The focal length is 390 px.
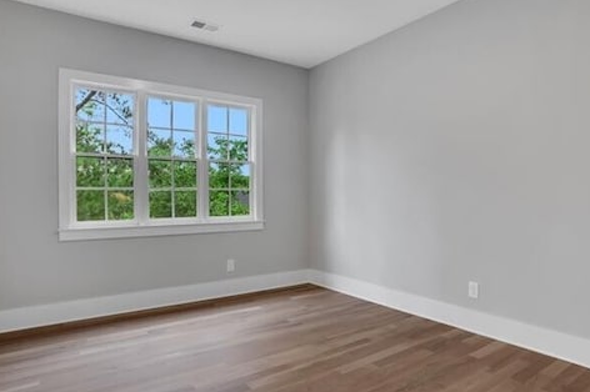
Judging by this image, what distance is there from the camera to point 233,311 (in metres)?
3.74

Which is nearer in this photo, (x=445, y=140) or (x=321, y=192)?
(x=445, y=140)

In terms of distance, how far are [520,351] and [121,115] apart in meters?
3.95

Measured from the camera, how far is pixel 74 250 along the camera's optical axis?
3.46 metres

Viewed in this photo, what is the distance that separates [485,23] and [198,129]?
9.45ft

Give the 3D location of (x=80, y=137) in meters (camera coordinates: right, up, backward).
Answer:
(-1.97, 0.53, -3.58)

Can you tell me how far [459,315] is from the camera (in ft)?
10.7

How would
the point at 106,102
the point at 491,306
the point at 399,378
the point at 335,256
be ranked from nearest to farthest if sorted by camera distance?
the point at 399,378
the point at 491,306
the point at 106,102
the point at 335,256

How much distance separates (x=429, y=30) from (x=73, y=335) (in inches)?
158

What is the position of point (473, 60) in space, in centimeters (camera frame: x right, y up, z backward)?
(147, 112, -320)

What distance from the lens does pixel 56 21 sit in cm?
341

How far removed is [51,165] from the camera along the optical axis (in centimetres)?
338

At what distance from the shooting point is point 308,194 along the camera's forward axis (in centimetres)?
498

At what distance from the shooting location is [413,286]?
12.0ft

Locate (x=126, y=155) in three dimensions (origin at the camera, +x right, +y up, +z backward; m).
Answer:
(-1.63, 0.39, -3.77)

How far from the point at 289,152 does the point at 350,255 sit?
1.47 meters

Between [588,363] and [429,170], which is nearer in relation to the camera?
[588,363]

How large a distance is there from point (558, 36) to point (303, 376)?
2844 mm

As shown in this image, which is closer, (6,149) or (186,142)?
(6,149)

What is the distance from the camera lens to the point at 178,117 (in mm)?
4110

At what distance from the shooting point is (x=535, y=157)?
2781mm

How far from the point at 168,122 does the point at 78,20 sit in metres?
1.16

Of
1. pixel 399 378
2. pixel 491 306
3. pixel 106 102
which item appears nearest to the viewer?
pixel 399 378
